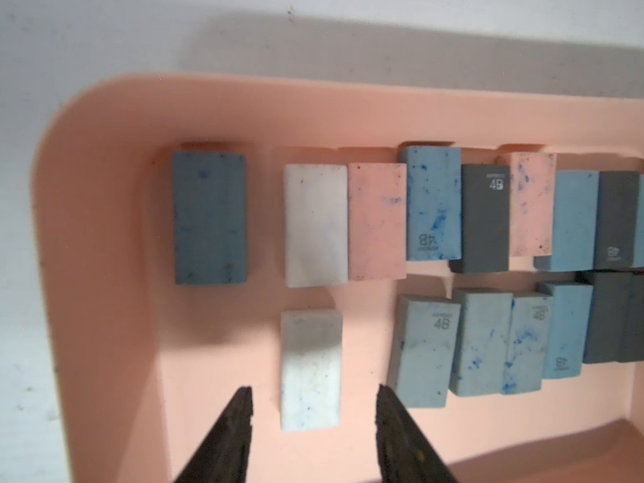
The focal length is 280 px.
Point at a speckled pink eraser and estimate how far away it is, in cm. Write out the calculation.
Location: (376, 181)
Edges: (348, 221), (405, 221)
Size in the image = 405 - 348 = 57 px
Actual size ≈ 2.4 cm
Depth = focal length * actual size / size in the image = 280 * 2.4 / 57 = 11.8 cm
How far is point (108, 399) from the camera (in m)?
0.084
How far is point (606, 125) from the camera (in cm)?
11.3
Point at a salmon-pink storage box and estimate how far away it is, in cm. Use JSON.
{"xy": [159, 346], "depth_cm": 11.0}
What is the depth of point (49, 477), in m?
0.109
